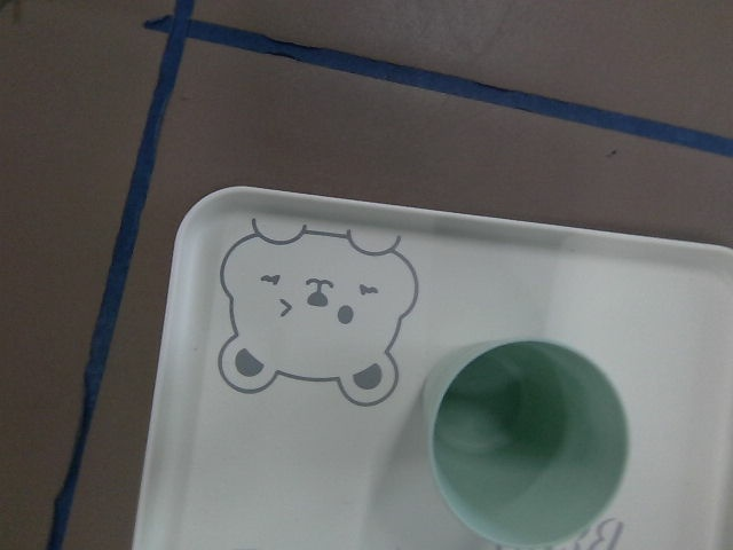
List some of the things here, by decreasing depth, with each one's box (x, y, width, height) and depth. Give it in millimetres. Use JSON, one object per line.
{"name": "blue tape", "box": [144, 17, 589, 140], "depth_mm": 280}
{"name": "white tray", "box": [134, 188, 599, 362], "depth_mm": 275}
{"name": "blue tape", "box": [47, 0, 148, 550], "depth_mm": 275}
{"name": "green cup", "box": [423, 340, 205, 208], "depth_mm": 260}

